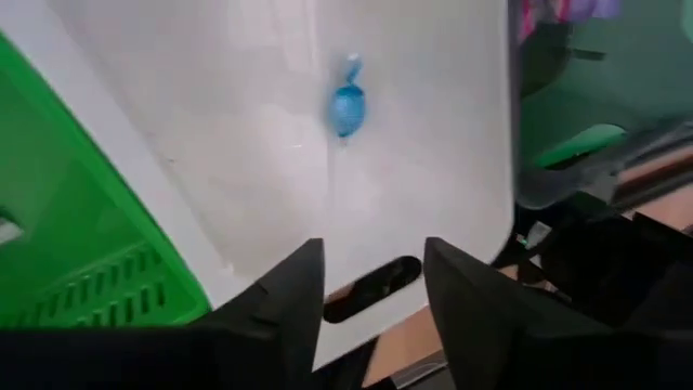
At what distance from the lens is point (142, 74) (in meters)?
0.147

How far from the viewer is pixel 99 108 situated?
11.4 cm

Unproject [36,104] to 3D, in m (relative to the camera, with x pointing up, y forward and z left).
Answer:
(0.025, 0.095, 0.084)

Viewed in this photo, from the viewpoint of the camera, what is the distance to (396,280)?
0.186 meters

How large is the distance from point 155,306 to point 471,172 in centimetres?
15.5

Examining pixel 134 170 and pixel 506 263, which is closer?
pixel 134 170

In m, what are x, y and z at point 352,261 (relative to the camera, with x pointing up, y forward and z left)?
(-0.036, 0.190, -0.004)

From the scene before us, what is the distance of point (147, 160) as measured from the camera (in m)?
0.144

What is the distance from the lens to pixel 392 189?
0.206 metres

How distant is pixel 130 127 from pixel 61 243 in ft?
0.230

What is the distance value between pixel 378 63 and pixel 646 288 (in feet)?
0.598

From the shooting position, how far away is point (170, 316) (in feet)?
0.482

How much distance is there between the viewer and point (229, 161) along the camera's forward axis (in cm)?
17.6

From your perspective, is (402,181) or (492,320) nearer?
(492,320)

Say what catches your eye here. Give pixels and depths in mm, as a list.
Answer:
- white bin [260,163]: 183 mm
- blue wrapped candy [347,106]: 176 mm
- green bin [75,272]: 171 mm

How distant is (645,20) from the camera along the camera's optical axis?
0.193 metres

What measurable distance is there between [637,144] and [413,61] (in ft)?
0.439

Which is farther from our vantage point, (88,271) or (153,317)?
(88,271)
